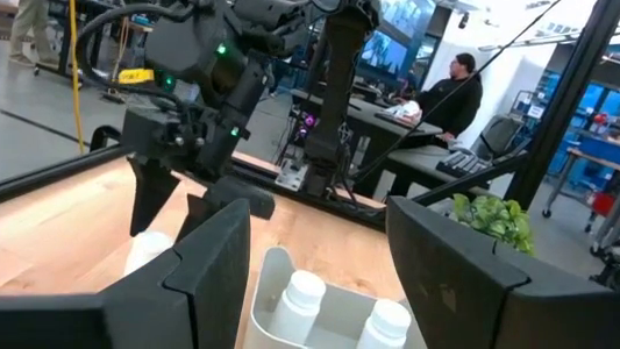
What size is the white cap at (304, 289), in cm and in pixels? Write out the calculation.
Real size ≈ 3.4 cm
Edges: (289, 282), (322, 298)
Size in pixels = √((322 - 289)² + (298 - 282)²) = 37 px
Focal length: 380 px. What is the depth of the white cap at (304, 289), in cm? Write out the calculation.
Depth = focal length · real size / size in pixels = 380 · 3.4 / 37 = 34.9 cm
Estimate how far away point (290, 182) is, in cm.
79.7
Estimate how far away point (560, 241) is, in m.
3.575
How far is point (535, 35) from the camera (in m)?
4.176
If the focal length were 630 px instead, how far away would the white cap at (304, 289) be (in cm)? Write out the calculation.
Depth = focal length · real size / size in pixels = 630 · 3.4 / 37 = 57.9 cm
